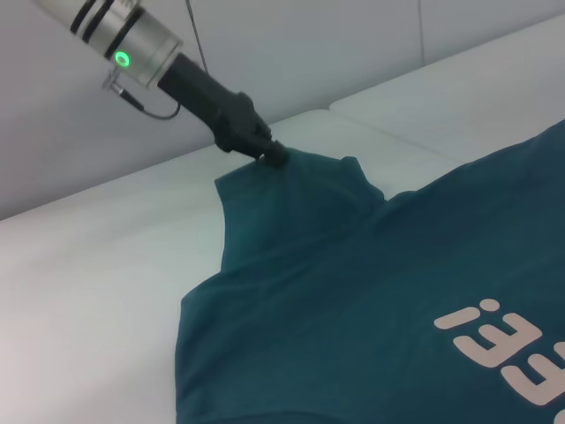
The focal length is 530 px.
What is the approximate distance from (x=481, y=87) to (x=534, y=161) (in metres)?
0.268

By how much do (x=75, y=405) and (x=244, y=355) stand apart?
13.1 cm

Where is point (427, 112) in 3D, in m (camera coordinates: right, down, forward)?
(0.199, -0.143, 0.764)

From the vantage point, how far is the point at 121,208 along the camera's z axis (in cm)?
69.6

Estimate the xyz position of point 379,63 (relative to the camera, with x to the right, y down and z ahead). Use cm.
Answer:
(15.6, -25.7, 92.0)

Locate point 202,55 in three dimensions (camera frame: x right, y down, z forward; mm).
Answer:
(-125, -230, 784)

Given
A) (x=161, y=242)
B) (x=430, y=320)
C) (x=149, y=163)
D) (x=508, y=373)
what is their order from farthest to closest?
(x=149, y=163) > (x=161, y=242) > (x=430, y=320) > (x=508, y=373)

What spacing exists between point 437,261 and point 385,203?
0.116 m

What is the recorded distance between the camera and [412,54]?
94.1 cm

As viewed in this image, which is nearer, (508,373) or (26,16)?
(508,373)

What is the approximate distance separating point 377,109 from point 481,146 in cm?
21.8

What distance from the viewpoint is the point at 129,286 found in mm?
531

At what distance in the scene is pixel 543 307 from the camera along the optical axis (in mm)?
388

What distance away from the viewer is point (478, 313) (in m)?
0.397

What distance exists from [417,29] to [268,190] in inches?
19.07

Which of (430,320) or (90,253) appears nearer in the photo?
(430,320)

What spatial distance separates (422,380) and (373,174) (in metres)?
0.317

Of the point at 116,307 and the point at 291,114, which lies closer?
the point at 116,307

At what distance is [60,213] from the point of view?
721mm

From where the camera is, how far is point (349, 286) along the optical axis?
0.453 meters

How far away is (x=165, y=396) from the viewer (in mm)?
394

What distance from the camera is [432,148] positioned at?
657 millimetres

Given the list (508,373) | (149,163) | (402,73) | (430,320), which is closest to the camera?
(508,373)
